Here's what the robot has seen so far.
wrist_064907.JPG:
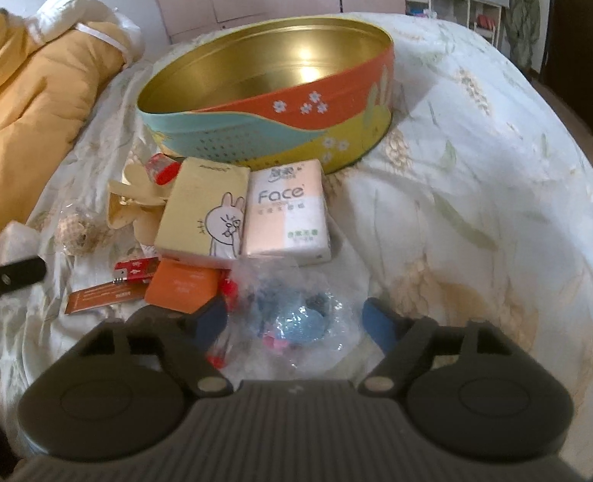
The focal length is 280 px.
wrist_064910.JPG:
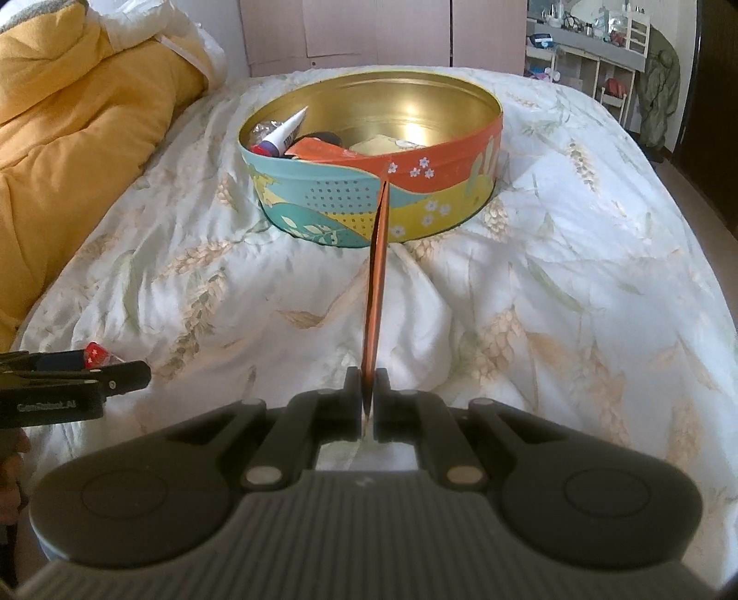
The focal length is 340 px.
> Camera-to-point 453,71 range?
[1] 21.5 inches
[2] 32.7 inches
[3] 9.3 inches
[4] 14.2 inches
1
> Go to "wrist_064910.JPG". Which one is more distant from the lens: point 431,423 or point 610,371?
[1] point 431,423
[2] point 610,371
2
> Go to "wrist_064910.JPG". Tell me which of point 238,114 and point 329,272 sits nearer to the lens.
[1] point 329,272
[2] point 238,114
1
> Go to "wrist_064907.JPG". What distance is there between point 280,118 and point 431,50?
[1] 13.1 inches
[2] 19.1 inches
1
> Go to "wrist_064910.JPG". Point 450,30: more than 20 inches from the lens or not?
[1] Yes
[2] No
1
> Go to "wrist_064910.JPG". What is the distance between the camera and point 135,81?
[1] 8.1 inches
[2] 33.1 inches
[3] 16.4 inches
3
